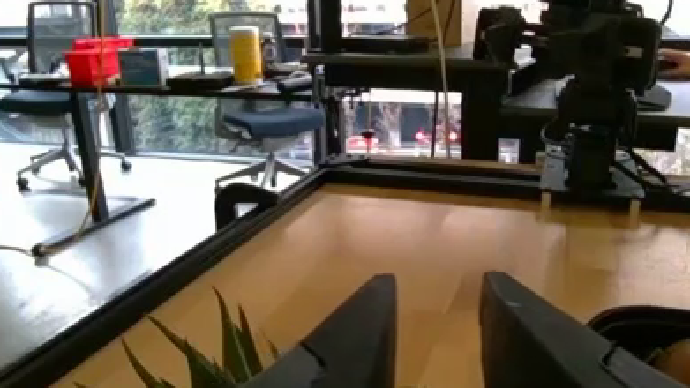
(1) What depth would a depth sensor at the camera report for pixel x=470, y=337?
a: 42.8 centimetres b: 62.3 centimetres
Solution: a
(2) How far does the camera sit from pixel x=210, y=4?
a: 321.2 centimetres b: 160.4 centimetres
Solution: a
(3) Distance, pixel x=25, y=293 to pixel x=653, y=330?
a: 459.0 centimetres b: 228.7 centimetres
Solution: b
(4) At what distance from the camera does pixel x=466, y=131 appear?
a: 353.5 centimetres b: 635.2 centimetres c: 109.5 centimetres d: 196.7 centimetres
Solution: c
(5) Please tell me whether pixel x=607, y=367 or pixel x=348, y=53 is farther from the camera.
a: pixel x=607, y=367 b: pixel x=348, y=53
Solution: b
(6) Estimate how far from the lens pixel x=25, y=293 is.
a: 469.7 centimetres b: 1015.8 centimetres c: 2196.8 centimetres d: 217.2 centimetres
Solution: d
